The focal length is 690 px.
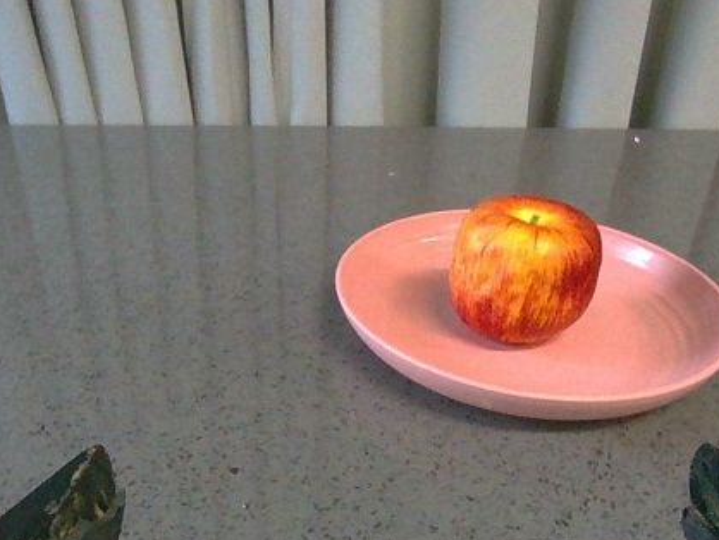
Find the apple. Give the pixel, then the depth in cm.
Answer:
[525, 269], 30.7 cm

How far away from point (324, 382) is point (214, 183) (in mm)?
302

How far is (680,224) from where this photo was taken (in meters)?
0.511

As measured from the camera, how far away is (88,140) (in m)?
0.678

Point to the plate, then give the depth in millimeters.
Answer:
(666, 329), 354 millimeters

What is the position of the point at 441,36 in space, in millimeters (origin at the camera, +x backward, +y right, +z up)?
(-720, 83, 237)

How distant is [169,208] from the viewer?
1.686 ft

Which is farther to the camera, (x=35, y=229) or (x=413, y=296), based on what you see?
(x=35, y=229)

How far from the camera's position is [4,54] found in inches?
26.62

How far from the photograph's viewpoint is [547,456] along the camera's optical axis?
27.3 centimetres

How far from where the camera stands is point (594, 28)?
70.1 centimetres

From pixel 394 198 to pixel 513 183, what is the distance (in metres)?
0.111

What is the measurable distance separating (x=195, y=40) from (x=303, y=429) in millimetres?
516

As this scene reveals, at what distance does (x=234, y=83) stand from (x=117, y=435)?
50.7 centimetres

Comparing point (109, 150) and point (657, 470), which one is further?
point (109, 150)

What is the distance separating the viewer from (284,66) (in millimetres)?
702

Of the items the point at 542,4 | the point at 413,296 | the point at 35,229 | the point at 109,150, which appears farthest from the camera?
the point at 542,4

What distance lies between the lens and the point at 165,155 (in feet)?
2.082

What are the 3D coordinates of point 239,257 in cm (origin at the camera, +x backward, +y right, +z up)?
(-43.9, -7.7, 0.8)
